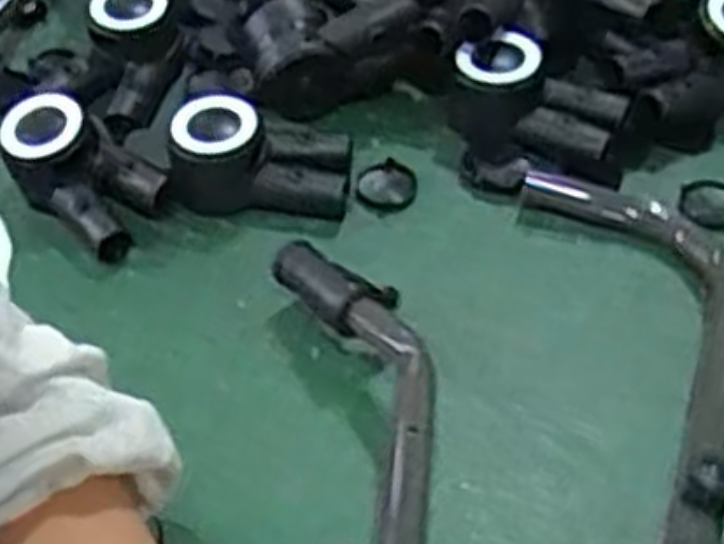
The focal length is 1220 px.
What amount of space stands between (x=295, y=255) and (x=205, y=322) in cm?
6.5

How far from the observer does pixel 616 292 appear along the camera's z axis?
0.658 meters

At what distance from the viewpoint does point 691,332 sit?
0.637 meters

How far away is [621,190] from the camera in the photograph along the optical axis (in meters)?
0.695

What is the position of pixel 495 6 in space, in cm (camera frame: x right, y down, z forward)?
(7.9, -15.8, 74.0)

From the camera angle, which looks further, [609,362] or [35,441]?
[609,362]

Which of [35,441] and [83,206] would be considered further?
[83,206]

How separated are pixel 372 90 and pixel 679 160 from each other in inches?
7.42

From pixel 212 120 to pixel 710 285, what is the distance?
0.289 metres

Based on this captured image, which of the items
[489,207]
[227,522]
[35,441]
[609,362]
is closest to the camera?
[35,441]

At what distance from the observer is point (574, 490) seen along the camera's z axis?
579 millimetres

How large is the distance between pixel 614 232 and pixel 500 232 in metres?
0.062

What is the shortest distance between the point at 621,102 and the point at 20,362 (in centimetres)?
46.5

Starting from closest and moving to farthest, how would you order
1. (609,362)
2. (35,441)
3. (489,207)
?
1. (35,441)
2. (609,362)
3. (489,207)

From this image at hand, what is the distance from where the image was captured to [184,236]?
68.6cm

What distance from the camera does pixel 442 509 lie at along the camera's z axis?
56.9 cm

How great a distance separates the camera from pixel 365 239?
2.289 feet

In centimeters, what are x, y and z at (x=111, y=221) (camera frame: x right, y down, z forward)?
(-14.2, -2.8, 68.3)

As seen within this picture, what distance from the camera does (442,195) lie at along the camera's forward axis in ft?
2.354

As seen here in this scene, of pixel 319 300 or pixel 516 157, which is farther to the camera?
pixel 516 157

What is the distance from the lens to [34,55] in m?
0.805

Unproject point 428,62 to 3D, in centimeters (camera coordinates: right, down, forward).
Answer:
(3.9, -12.5, 73.6)

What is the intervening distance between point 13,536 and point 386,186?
41.7cm
